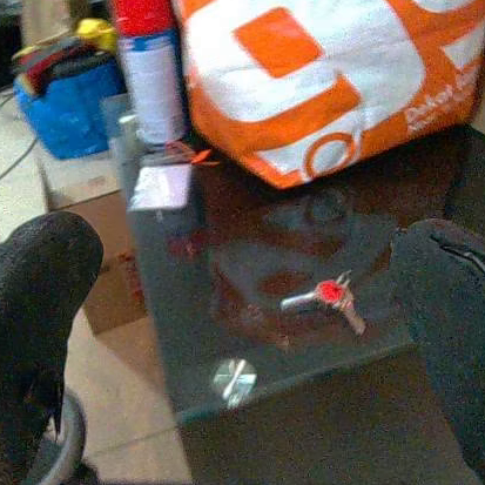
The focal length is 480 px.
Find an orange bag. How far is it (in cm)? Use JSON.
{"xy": [335, 38], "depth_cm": 41.2}
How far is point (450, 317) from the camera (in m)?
0.080
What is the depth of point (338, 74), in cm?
42.9
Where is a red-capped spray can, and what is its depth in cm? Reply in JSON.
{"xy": [149, 44], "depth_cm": 52.0}
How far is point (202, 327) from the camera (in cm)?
39.4
